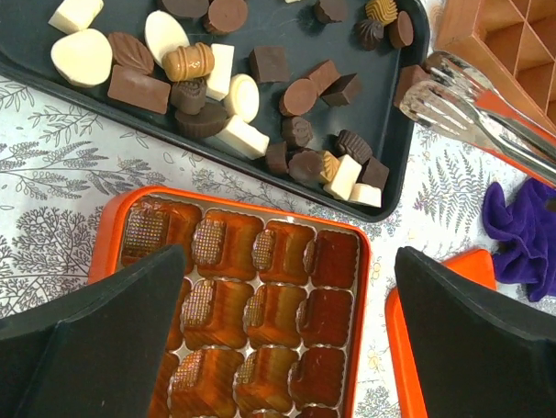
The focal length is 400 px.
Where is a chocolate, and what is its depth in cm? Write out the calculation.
Position in the image: (138, 89)
Edge pixels: (134, 104), (144, 75)
Size in pixels = sqrt((144 - 134)^2 + (104 - 75)^2) = 31 px
Physical size ≈ 2.0 cm
Depth = focal length * physical size / size in pixels = 400 * 2.0 / 31 = 25.8 cm
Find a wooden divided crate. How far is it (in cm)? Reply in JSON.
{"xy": [505, 17], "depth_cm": 47.7}
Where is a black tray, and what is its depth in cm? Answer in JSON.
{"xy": [0, 8], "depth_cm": 22.3}
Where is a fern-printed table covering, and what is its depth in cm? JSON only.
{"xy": [19, 163], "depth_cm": 22.6}
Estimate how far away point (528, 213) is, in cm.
51.6
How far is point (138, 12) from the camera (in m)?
0.265
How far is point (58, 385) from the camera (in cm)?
7.0
